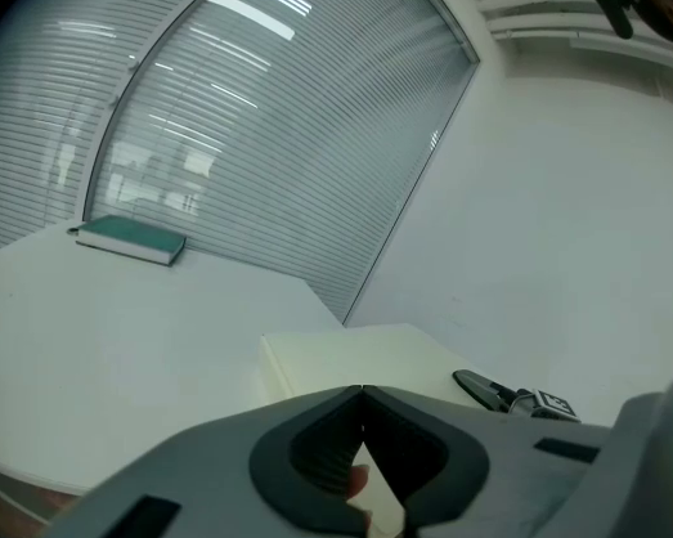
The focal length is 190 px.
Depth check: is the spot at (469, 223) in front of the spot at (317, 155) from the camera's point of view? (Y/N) N.
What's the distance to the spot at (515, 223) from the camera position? 62.8 centimeters.
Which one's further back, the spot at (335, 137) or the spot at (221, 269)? The spot at (335, 137).
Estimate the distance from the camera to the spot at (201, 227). 54.9 centimeters.
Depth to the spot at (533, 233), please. 57.6 centimeters.
